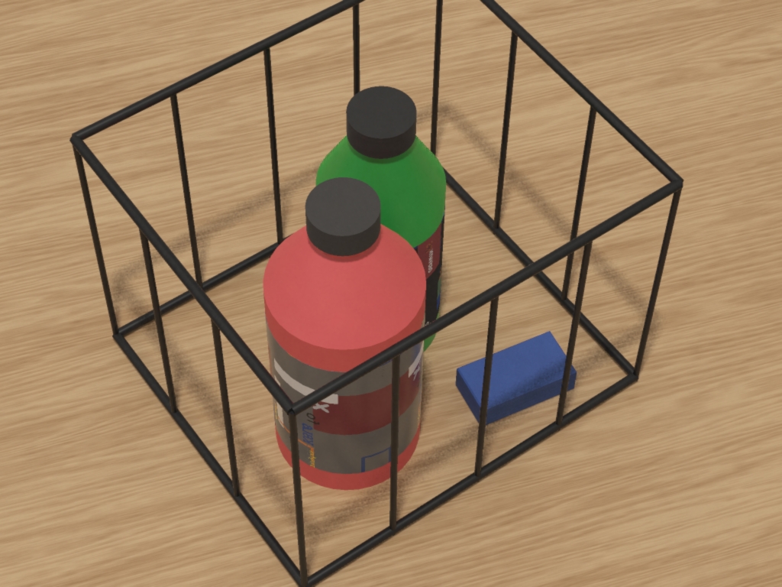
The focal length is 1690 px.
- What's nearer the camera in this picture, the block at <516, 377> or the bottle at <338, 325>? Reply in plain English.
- It looks like the bottle is nearer.
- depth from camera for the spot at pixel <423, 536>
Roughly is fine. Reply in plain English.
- The camera is 771 mm from the spot at pixel <423, 536>.
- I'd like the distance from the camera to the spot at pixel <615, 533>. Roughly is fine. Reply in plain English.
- Depth: 773 mm.
